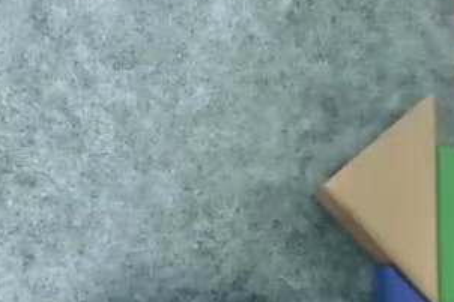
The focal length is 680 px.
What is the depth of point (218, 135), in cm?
16.0
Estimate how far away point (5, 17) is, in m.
0.168
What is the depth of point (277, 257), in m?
0.154
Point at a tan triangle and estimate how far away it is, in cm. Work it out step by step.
Position in the image: (396, 194)
Edge pixels: (320, 201), (436, 200)
Span in pixels = √((436 - 320)² + (201 - 200)²) = 116 px
Actual span ≈ 2.4 cm
Distance from the camera = focal length × actual span / span in pixels = 680 × 2.4 / 116 = 14.1 cm
